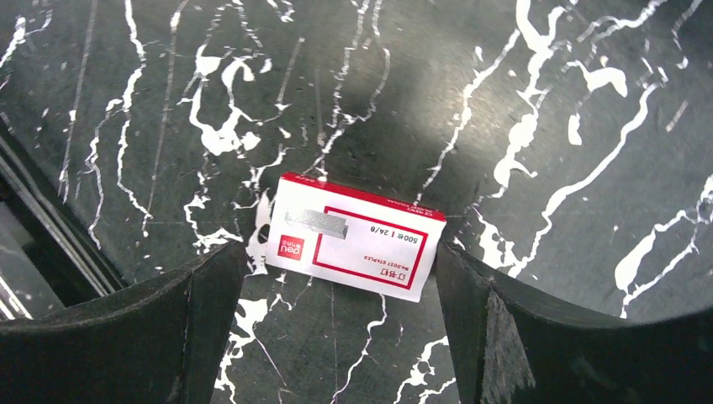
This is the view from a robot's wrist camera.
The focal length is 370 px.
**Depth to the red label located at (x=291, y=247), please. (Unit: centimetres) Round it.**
15 cm

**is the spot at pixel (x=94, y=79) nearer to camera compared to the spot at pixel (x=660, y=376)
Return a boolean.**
false

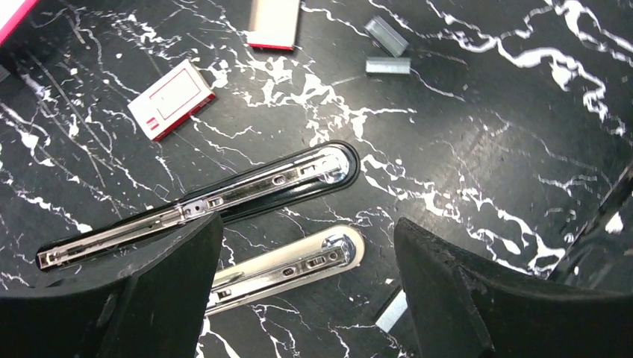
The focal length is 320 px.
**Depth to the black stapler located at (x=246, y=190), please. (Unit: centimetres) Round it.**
25 cm

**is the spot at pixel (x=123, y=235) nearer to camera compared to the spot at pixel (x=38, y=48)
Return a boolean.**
true

